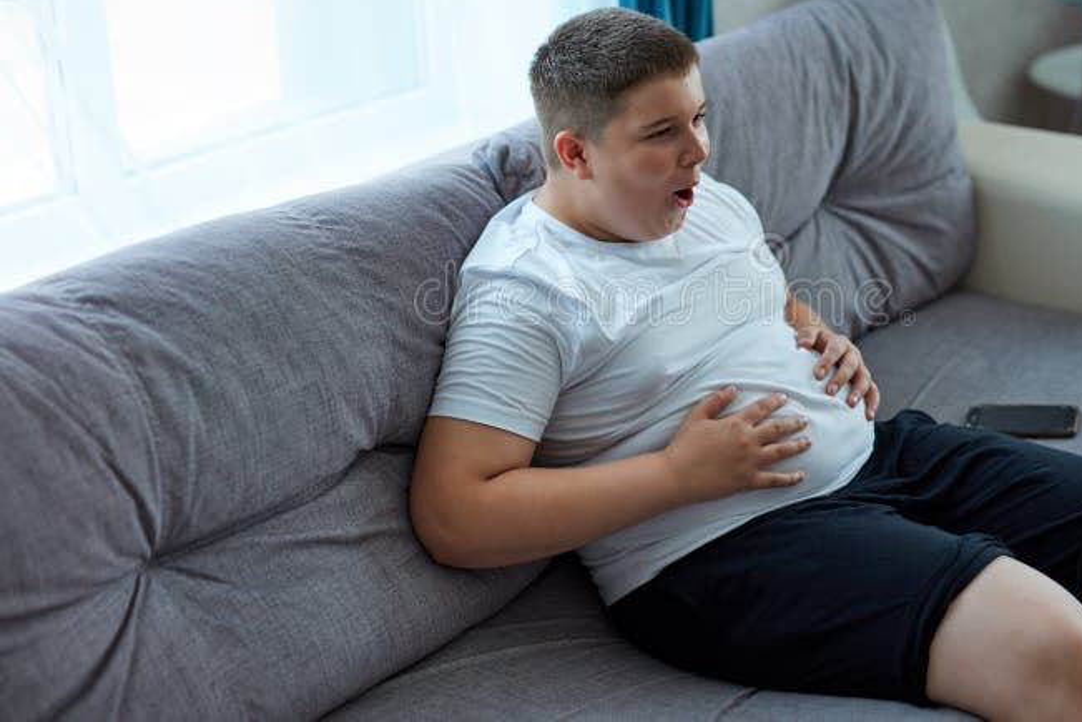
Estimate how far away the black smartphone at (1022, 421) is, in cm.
214.8
